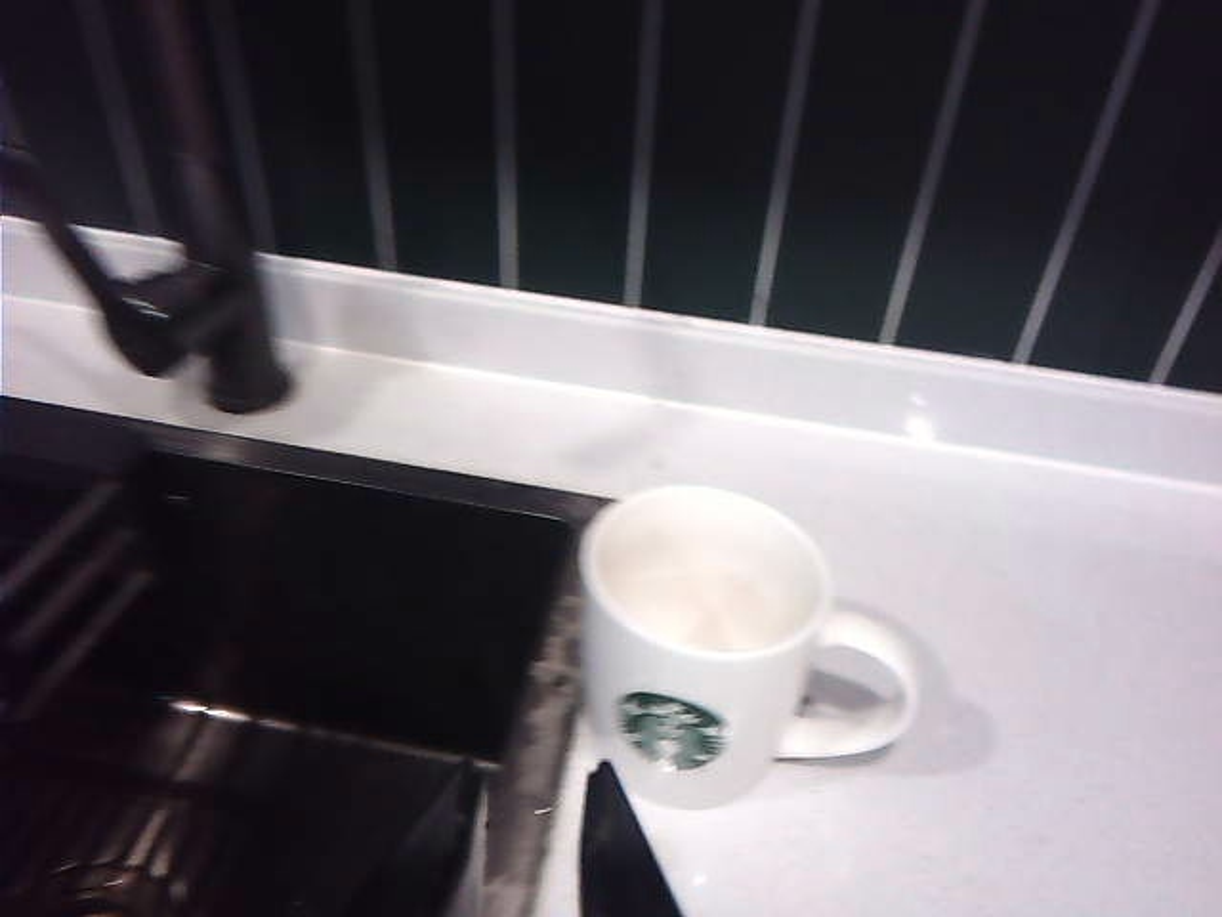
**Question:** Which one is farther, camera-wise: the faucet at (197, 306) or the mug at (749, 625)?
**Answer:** Looks like the faucet.

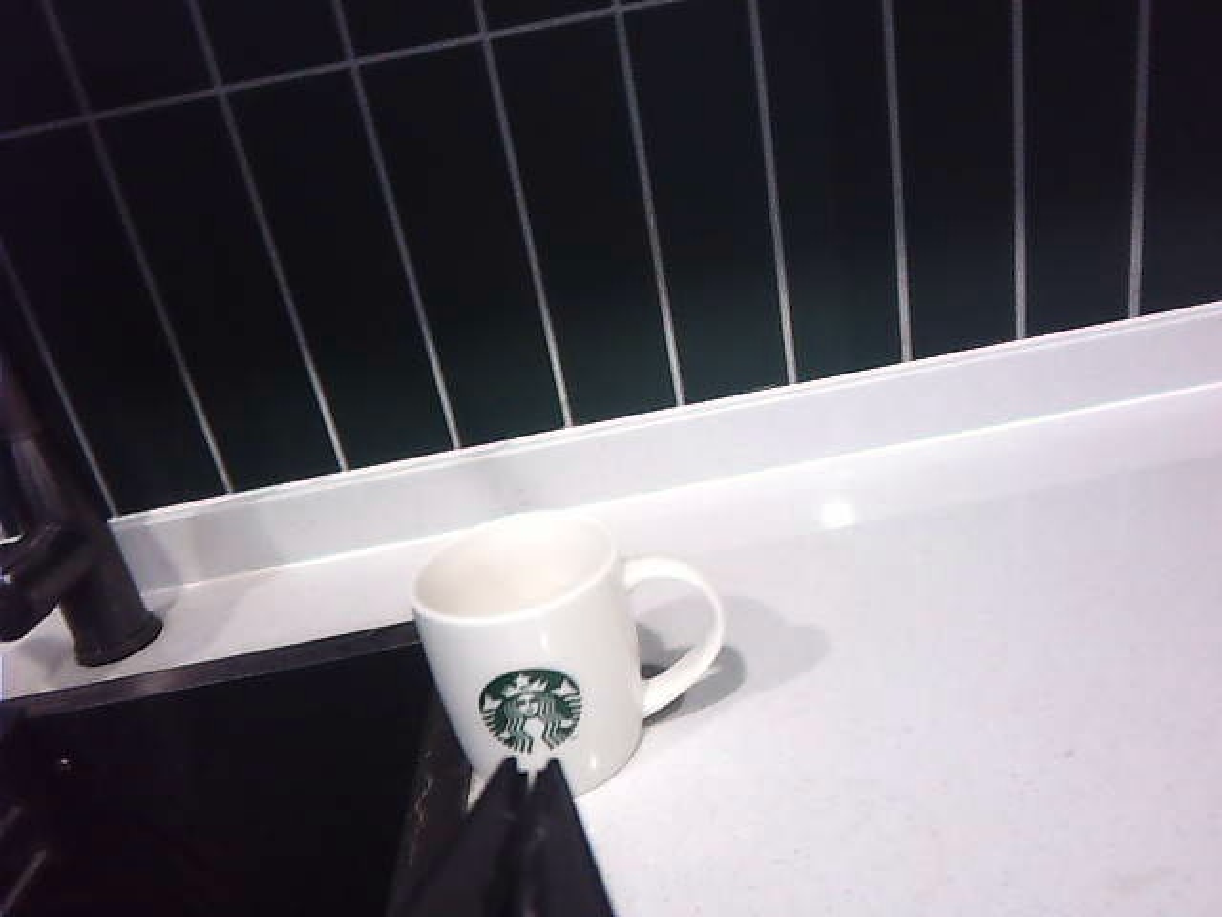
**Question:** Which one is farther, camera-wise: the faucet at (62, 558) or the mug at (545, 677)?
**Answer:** Looks like the faucet.

